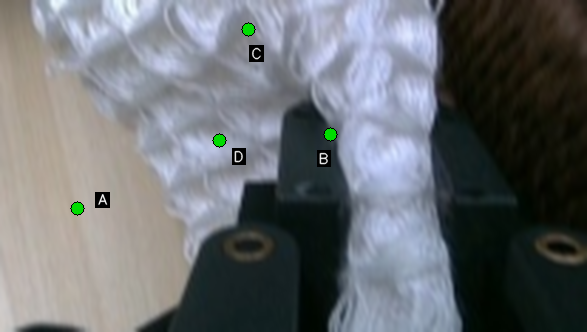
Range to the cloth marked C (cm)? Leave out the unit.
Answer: 9.6
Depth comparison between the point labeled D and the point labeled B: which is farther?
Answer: point labeled D
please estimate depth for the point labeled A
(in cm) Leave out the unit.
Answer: 19.1
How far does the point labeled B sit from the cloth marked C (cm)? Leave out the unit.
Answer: 2.1
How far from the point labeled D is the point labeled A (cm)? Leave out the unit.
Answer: 8.8
